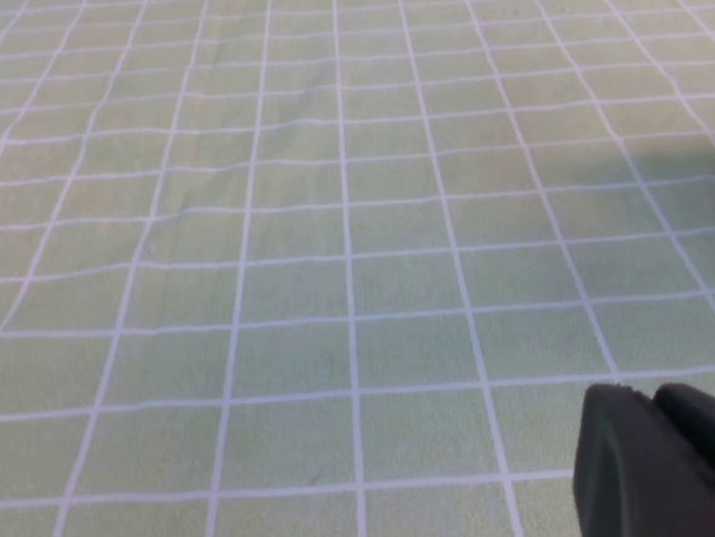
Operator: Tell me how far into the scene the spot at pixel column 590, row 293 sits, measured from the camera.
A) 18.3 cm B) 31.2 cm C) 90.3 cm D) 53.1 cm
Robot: B)
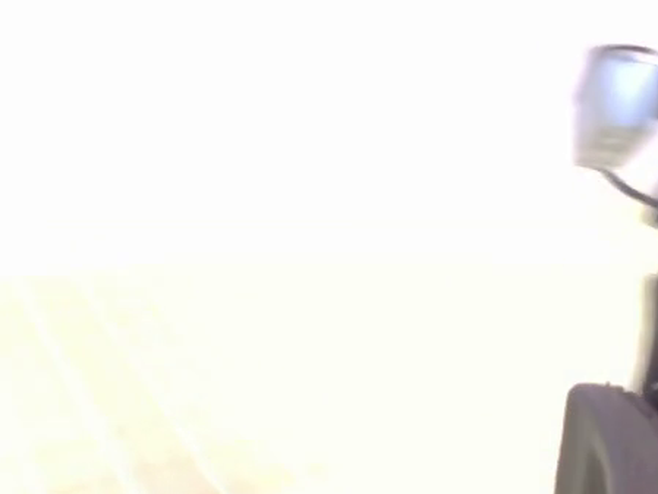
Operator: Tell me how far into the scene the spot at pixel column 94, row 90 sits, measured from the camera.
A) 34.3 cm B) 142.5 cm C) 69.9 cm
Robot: C)
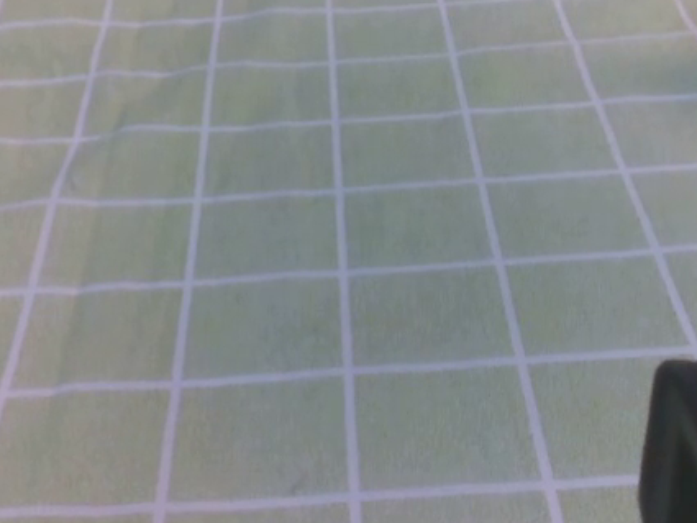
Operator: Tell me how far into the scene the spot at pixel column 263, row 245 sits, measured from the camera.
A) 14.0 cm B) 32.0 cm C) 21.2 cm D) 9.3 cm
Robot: B)
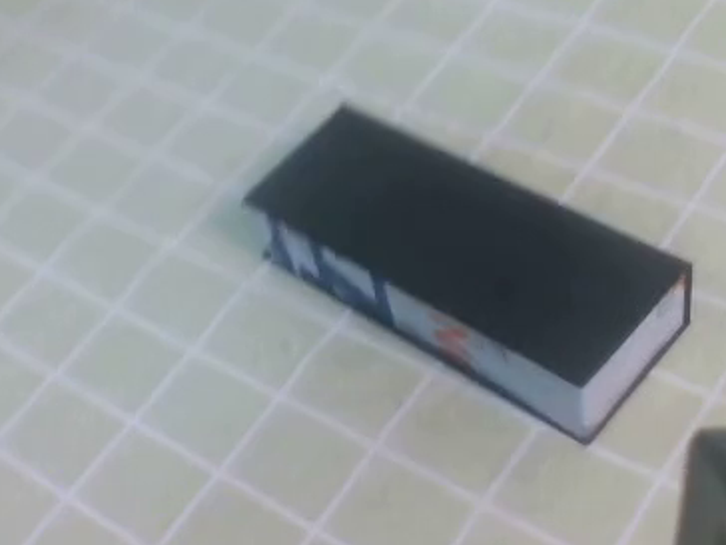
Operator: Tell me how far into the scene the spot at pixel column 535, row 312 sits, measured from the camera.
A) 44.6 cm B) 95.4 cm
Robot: A)
